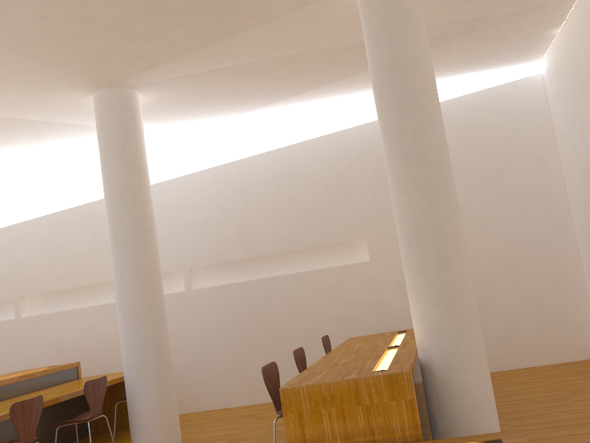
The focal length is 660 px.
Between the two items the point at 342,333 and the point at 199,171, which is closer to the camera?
the point at 342,333

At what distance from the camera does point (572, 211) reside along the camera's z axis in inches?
273

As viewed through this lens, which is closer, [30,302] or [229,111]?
[229,111]

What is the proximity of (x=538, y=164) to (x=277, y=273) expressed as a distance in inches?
126

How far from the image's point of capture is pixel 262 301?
7.61m

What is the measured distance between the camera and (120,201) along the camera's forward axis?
19.7 feet

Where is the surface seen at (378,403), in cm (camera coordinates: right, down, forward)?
(46, 101, 368)

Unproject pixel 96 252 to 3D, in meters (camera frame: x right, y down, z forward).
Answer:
(-2.39, 0.37, 8.08)

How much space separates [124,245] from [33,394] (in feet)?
5.49

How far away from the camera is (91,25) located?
190 inches

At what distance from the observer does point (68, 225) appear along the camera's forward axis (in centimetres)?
819

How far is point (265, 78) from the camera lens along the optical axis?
6368 mm

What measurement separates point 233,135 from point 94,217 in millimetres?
1961

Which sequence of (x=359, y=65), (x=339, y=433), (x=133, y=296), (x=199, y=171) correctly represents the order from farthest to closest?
(x=199, y=171) > (x=359, y=65) > (x=133, y=296) > (x=339, y=433)

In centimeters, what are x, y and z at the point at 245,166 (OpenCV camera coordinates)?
(-58, -65, 778)

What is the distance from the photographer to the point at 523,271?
7.04 meters

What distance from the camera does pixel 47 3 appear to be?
14.6 feet

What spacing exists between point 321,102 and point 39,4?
142 inches

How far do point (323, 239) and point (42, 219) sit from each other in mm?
3517

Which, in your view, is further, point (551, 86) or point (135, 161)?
point (551, 86)

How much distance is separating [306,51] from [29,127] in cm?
326

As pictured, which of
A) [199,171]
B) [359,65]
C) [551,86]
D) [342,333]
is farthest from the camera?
[199,171]

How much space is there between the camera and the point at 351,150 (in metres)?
7.54
